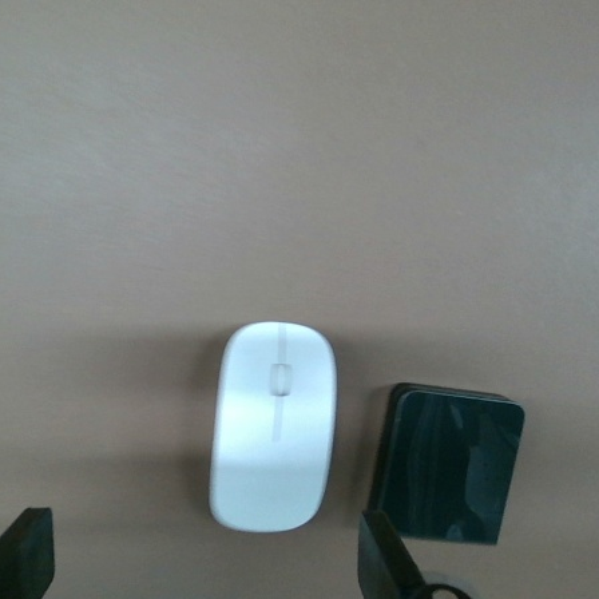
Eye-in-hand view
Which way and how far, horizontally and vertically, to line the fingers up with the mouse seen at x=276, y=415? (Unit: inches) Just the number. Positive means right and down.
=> [+1.1, -0.4]
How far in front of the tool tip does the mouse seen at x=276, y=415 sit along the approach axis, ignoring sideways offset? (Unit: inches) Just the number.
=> 3.9
